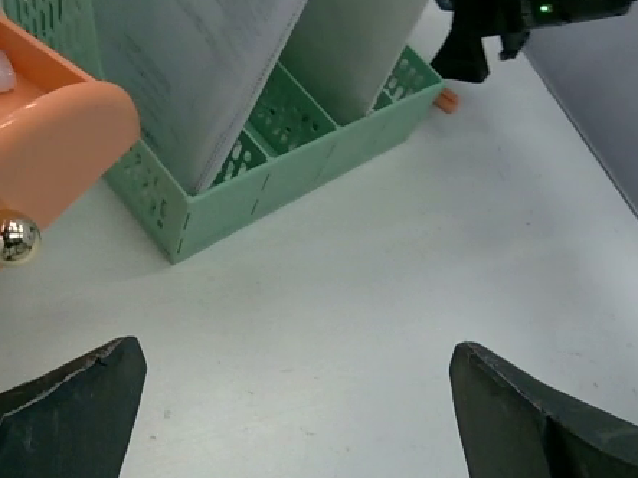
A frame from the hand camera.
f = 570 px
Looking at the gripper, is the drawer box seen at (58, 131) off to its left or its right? left
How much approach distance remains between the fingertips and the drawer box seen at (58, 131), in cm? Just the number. 11.3
